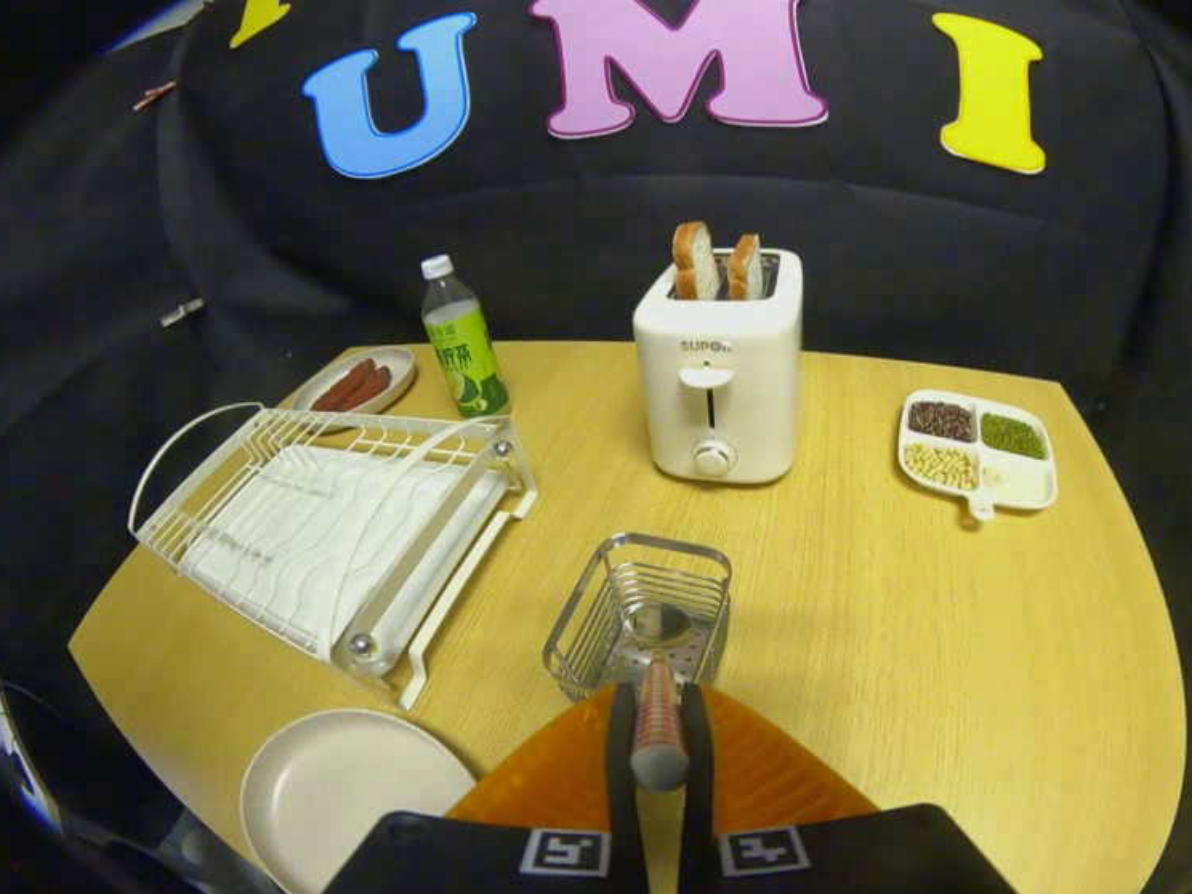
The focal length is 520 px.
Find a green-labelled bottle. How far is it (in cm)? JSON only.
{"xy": [454, 319], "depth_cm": 46.5}
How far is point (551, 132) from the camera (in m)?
0.520
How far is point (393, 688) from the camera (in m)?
0.305
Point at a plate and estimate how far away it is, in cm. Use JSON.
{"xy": [348, 768], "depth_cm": 23.9}
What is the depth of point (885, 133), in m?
0.458
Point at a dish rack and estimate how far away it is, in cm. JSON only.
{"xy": [334, 519], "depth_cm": 43.4}
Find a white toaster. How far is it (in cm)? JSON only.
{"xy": [718, 346], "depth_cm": 34.0}
